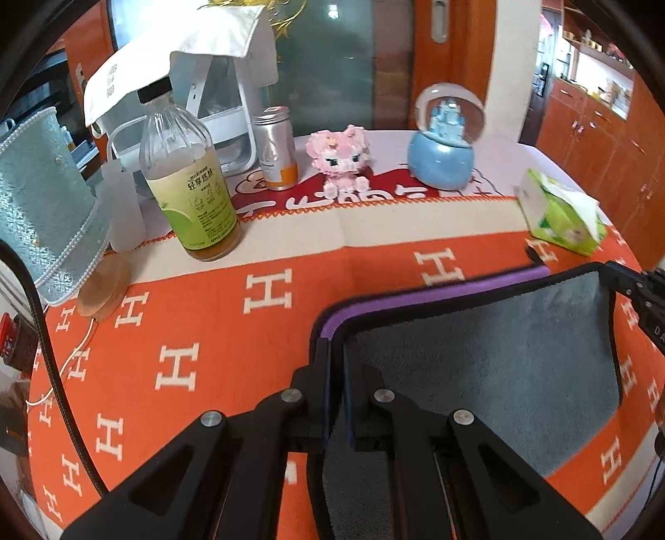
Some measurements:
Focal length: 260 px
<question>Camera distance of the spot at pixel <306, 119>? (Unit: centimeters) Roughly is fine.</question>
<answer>49</answer>
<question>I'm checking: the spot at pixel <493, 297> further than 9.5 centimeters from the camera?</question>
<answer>Yes</answer>
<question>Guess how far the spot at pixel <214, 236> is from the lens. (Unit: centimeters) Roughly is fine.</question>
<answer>24</answer>
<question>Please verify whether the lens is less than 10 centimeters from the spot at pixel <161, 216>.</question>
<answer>No</answer>
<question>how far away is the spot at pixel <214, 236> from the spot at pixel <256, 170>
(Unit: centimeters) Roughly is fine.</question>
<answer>20</answer>
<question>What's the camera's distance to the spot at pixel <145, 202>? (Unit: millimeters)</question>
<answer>362</answer>
